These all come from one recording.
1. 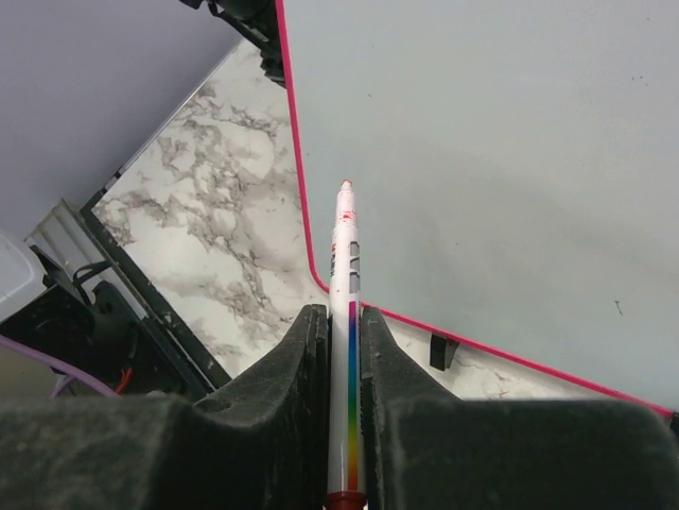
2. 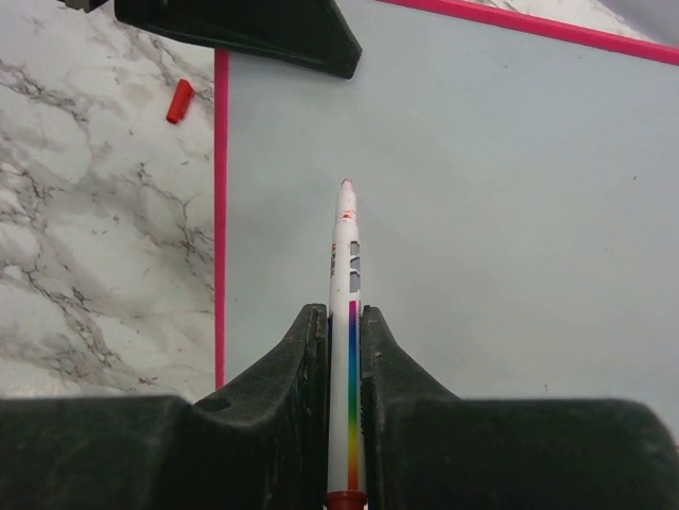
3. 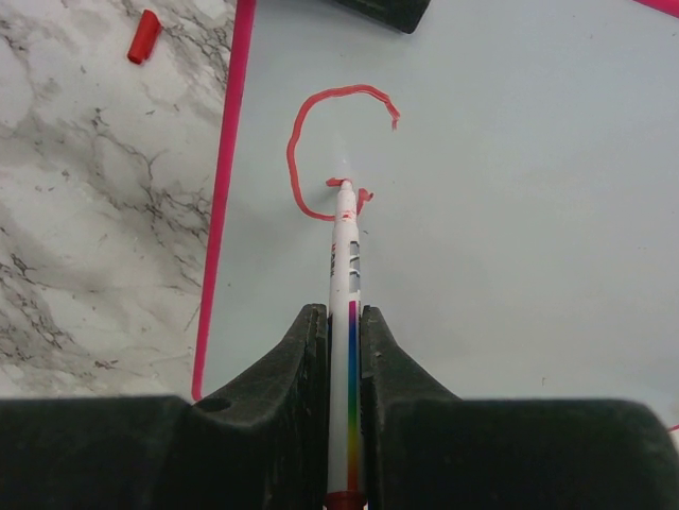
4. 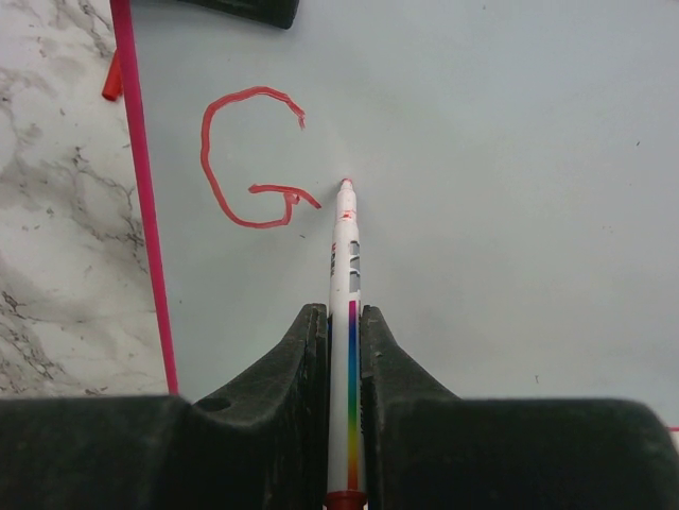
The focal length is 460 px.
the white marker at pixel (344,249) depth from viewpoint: 15.8 cm
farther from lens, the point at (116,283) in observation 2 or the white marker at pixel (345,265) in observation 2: the point at (116,283) in observation 2
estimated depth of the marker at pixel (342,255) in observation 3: 15.6 cm
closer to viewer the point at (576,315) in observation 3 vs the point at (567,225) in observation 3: the point at (567,225) in observation 3
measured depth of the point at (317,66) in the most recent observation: 16.7 cm
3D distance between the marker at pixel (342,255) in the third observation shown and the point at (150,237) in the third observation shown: 23.3 cm
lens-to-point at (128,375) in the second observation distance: 36.7 cm
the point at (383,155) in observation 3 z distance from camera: 19.1 cm
